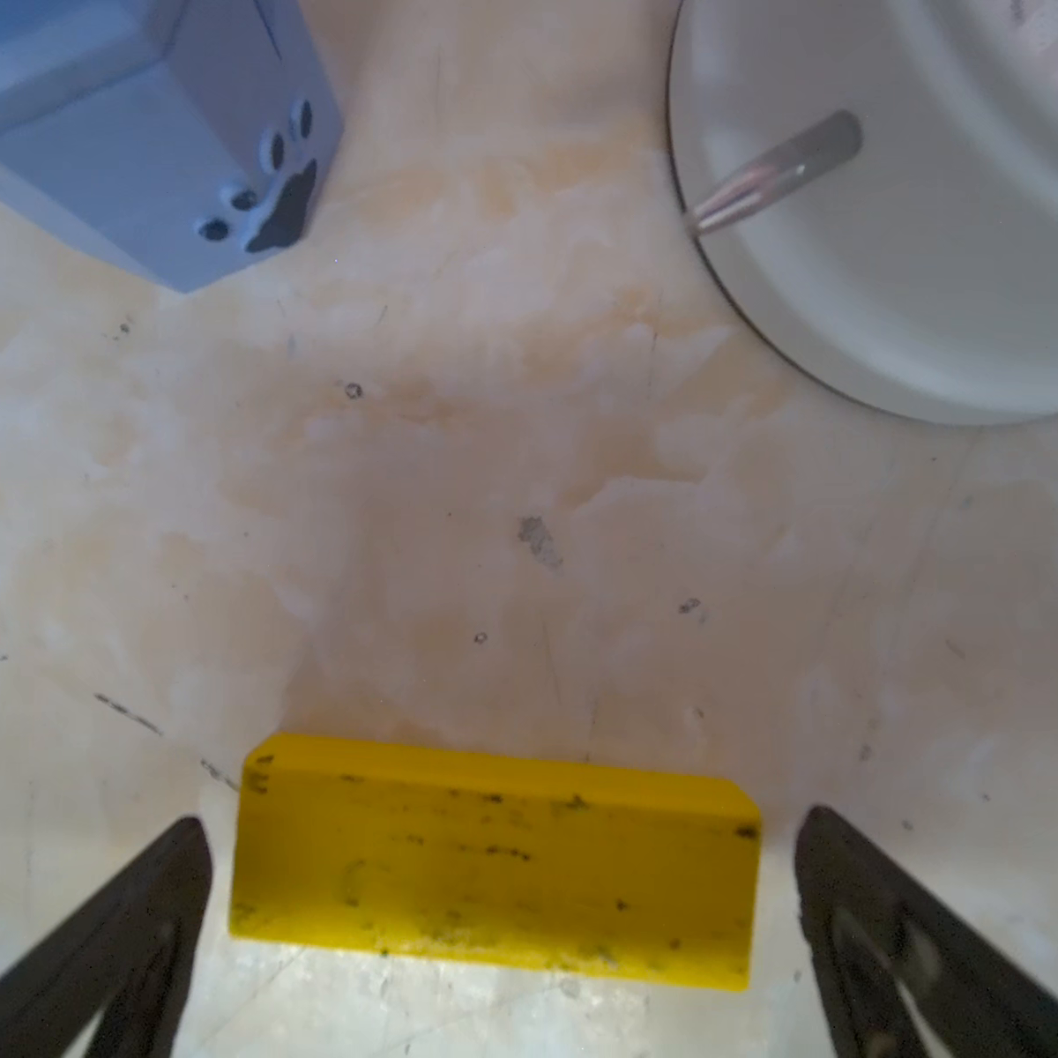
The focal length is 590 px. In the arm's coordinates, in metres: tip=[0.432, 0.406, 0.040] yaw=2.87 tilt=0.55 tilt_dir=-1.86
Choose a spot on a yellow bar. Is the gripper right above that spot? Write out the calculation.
Yellow bar: pixel (492, 871)
Where the gripper would land: (492, 840)
Error right in the picture ≈ -0.001 m
Error up in the picture ≈ -0.005 m
Picture right, in the arm's axes = (cos(yaw), sin(yaw)) = (cos(2.87), sin(2.87)) = (-0.963, 0.268)
Picture up, in the arm's axes = (-sin(yaw), cos(yaw)) = (-0.268, -0.963)
Move = error right × picture right + error up × picture up = -0.001 × (-0.963, 0.268) + (-0.005) × (-0.268, -0.963) = (0.002, 0.005) m
Goal = tip + move = (0.432, 0.406) + (0.002, 0.005) = (0.434, 0.411) m
Length of the move = √(0.002² + 0.005²) = 0.005 m
Lined up (within 0.02 m)? 0.005 < 0.02, so yes
